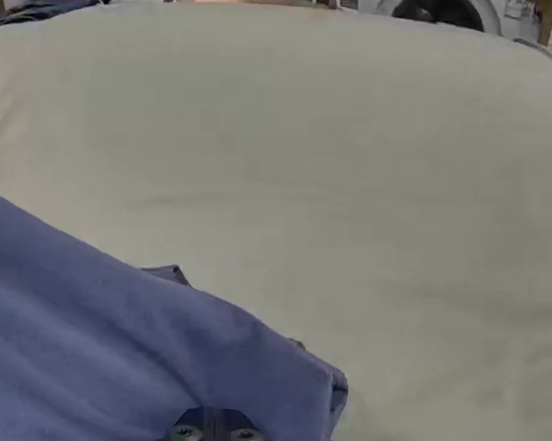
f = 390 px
the surface at (x=259, y=135) depth estimate (centimeters) = 28.4
distance camera to the surface at (x=462, y=100) (centimeters) = 38.4
the surface at (x=437, y=350) z-depth (centimeters) = 15.1
distance from camera to the surface at (x=231, y=190) (centimeters) = 22.7
